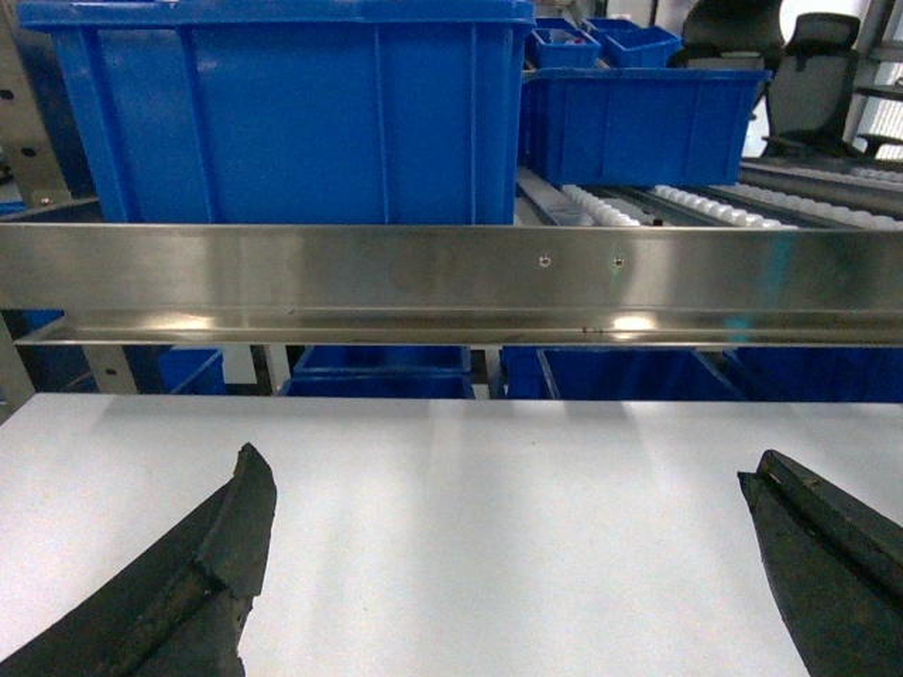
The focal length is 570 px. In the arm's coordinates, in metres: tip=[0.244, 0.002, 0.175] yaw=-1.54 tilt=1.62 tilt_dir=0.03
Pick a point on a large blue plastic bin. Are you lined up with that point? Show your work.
Large blue plastic bin: pixel (233, 112)
Going straight down, the gripper lands: below the image
Offset right in the image ≈ -0.173 m
Offset up in the image ≈ 0.366 m
Image right, in the arm's axes = (cos(yaw), sin(yaw)) = (cos(-1.54), sin(-1.54)) = (0.031, -1.000)
Image up, in the arm's axes = (-sin(yaw), cos(yaw)) = (1.000, 0.031)
Move = offset right × image right + offset up × image up = -0.173 × (0.031, -1.000) + 0.366 × (1.000, 0.031) = (0.361, 0.184) m
Target = tip + move = (0.244, 0.002) + (0.361, 0.184) = (0.605, 0.186) m
Distance to move = √(0.361² + 0.184²) = 0.405 m
Lined up (within 0.02 m)? 0.405 ≥ 0.02, so no
